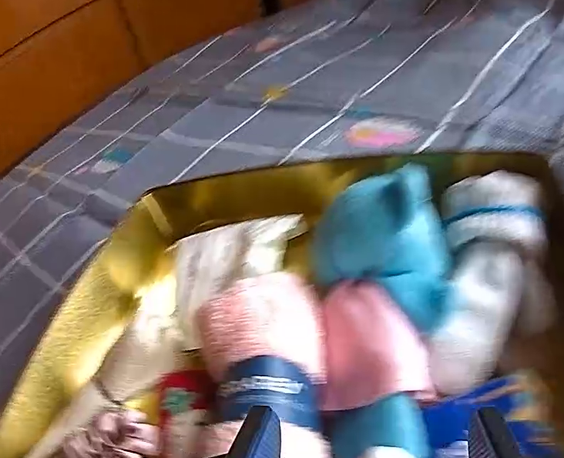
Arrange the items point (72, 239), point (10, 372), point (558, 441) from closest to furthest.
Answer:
point (558, 441), point (10, 372), point (72, 239)

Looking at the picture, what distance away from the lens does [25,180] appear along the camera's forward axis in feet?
1.998

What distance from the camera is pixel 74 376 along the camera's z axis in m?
0.258

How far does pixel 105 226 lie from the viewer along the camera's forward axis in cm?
41.9

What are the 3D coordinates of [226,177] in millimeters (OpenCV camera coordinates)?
(-38, -35, 317)

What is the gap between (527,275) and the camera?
19.5 centimetres

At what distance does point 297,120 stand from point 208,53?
0.377m

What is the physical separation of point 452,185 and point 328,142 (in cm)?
18.1

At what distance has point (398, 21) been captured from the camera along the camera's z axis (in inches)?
25.61

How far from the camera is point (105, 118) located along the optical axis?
26.92 inches

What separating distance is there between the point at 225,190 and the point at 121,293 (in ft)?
0.325

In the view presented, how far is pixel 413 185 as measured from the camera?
19.5 centimetres

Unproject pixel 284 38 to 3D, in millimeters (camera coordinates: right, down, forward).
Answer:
(-5, -291, 685)

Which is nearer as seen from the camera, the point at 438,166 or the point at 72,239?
the point at 438,166

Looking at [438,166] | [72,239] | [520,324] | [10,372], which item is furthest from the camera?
[72,239]

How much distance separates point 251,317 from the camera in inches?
7.51

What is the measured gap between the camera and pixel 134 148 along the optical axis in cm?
53.8

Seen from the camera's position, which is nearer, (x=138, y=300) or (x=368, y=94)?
(x=138, y=300)

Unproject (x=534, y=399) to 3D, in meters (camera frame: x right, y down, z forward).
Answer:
(0.096, 0.065, 0.154)

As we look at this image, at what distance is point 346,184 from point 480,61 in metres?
0.268

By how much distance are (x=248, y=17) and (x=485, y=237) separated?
1064 mm

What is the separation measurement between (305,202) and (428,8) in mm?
545

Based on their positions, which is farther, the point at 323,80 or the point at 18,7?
the point at 18,7
